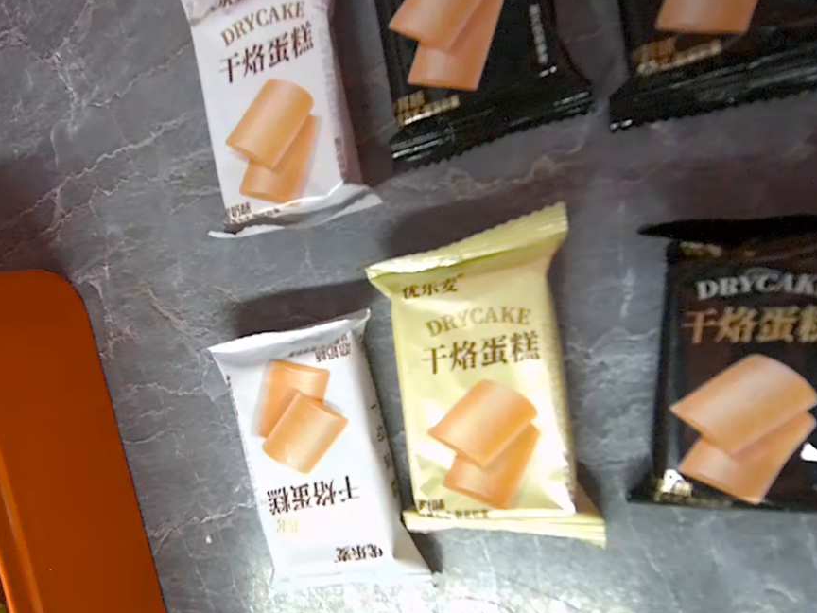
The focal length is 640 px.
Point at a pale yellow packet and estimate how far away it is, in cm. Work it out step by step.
Position in the image: (478, 348)
Endpoints: (466, 240), (502, 530)
Apparent size = √((502 − 466)² + (530 − 240)²) = 292 px
Real size ≈ 7.6 cm
Depth = focal length × real size ÷ apparent size = 640 × 7.6 ÷ 292 = 16.7 cm
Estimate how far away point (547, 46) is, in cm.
15.8
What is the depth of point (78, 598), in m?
0.206
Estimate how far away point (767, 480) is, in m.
0.152
